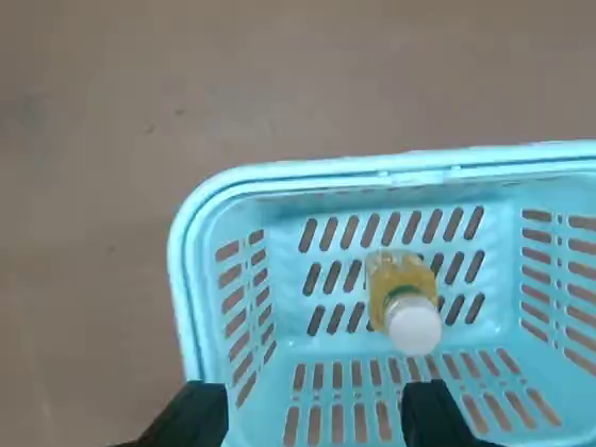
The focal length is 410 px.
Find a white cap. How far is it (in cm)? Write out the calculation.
Pixel: (412, 318)
Edges: (414, 295), (414, 354)
Apparent size = 354 - 295 = 59 px
Physical size ~ 4.2 cm
Depth = focal length * physical size / apparent size = 410 * 4.2 / 59 = 29.2 cm
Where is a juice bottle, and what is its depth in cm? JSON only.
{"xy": [402, 292], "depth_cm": 31.8}
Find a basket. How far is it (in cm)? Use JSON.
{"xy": [547, 239], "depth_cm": 37.5}
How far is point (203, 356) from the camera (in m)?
0.27
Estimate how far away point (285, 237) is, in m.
0.43
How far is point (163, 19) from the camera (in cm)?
39.3
